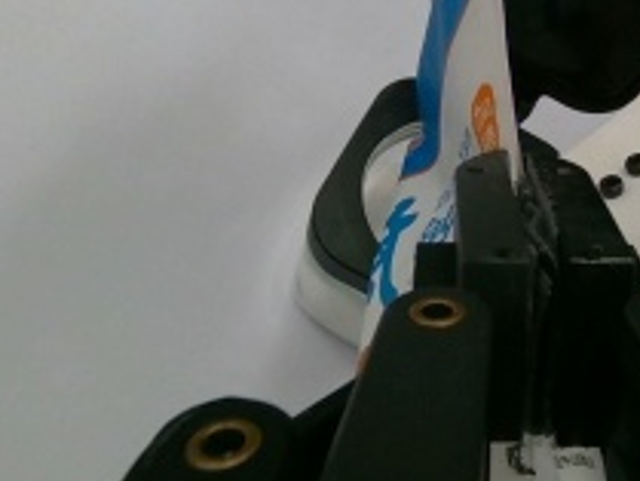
So how far is the surface at (120,133) from the surface at (145,38) (mm)?
about 48 millimeters
Camera distance of the surface at (332,255) (mm)?
about 195 millimeters
Depth of the surface at (463,96) from the viewer (mm)?
about 127 millimeters
